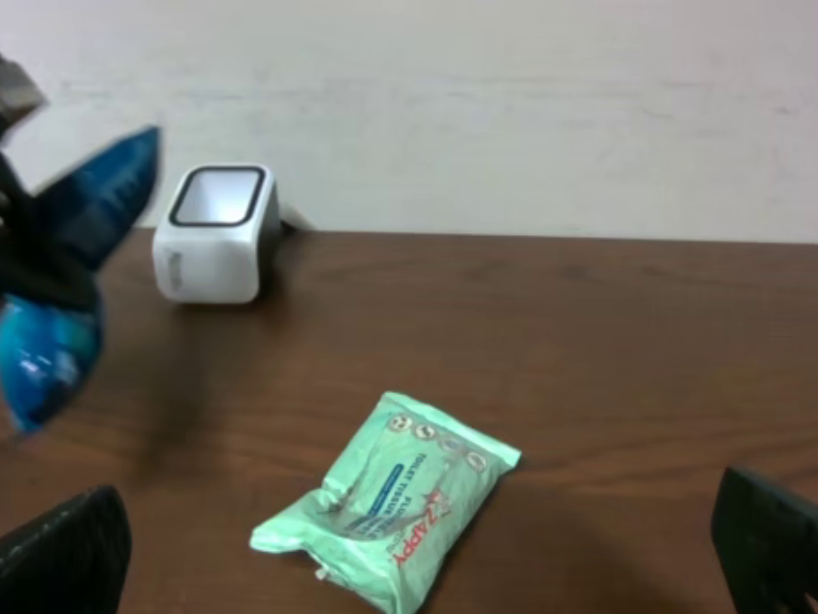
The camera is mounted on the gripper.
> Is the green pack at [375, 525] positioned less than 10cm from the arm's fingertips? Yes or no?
No
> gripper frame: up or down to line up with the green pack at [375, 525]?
Down
